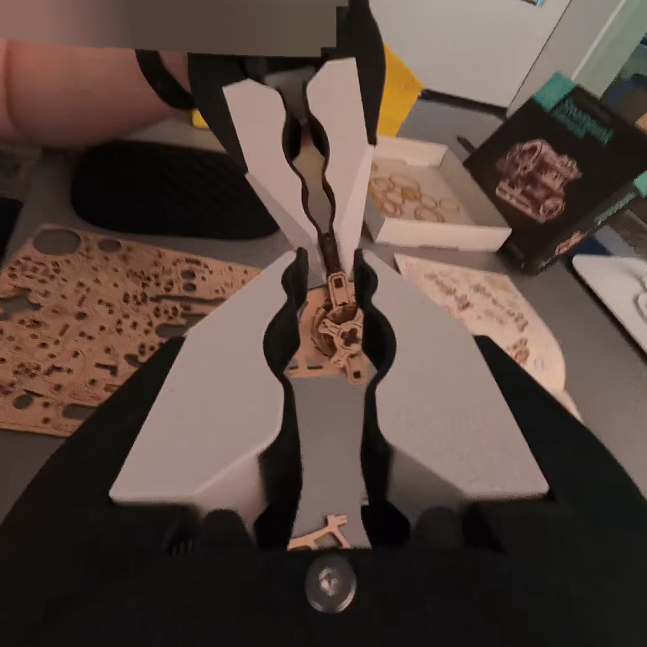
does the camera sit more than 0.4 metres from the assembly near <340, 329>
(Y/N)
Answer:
N
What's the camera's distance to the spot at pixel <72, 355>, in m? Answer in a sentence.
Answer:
The spot at pixel <72, 355> is at a depth of 0.277 metres.
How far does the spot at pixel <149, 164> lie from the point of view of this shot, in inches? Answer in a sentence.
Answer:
Relative to the camera, the spot at pixel <149, 164> sits at a depth of 15.4 inches.
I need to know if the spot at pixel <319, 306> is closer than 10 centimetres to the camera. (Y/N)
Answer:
N
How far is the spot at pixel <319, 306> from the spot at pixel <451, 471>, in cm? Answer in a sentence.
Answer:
The distance from the spot at pixel <319, 306> to the spot at pixel <451, 471> is 11.3 centimetres.
